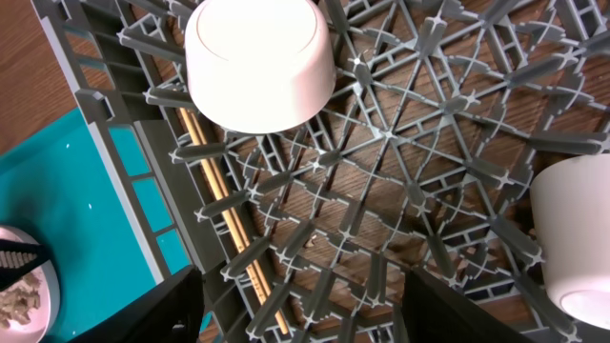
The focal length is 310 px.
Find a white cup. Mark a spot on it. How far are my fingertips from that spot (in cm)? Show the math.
Where the fingertips would meet: at (301, 283), depth: about 9.5 cm
White cup: at (261, 66), depth: about 19.2 cm
Forward = object depth - fingertip depth = 19.2 - 9.5 = 9.7 cm
Right of the fingertips: about -2.5 cm
Down from the fingertips: about -9.9 cm
Distance = sqrt(forward^2 + right^2 + down^2) = sqrt(9.7^2 + (-2.5)^2 + (-9.9)^2) = 14.1 cm
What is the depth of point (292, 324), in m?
0.327
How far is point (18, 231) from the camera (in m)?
0.422
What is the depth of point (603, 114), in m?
0.240
